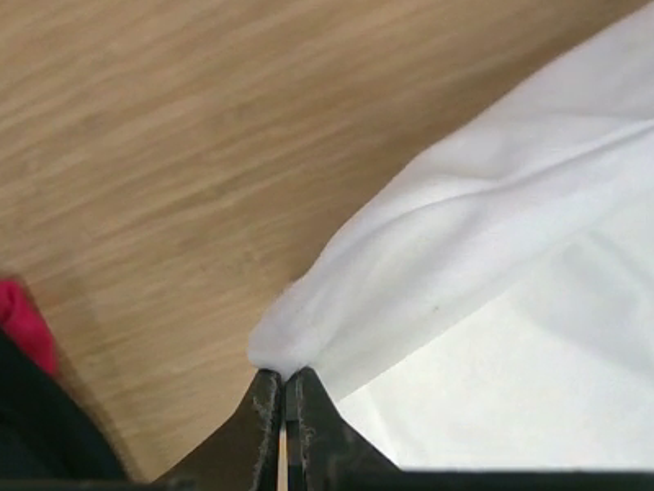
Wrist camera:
What is the distance between the camera and the spot at (116, 71)?
About 28.8 centimetres.
Can you tell how far the spot at (612, 319) is from the camera?
About 27.3 centimetres.
From this vantage point, how far off is the spot at (303, 12)?
About 27.5 centimetres.
